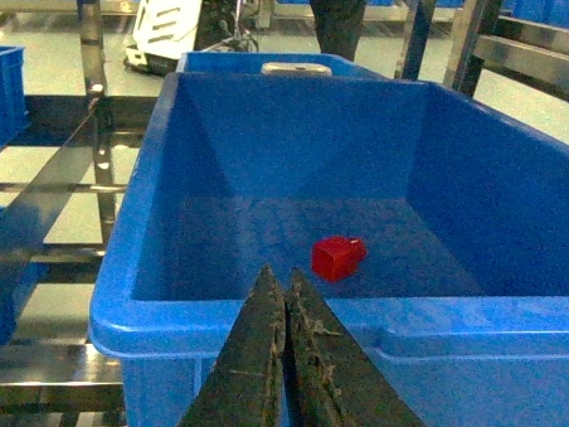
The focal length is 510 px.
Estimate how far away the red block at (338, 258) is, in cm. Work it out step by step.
Actual size ≈ 4.6 cm
Opposite edges: (337, 280), (340, 236)
Size in the image = √((340 − 337)² + (280 − 236)²) = 44 px
Depth = focal length × actual size ÷ size in the image = 510 × 4.6 ÷ 44 = 53.3 cm
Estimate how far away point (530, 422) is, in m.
0.231
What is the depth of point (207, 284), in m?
0.515
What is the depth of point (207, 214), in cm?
64.5
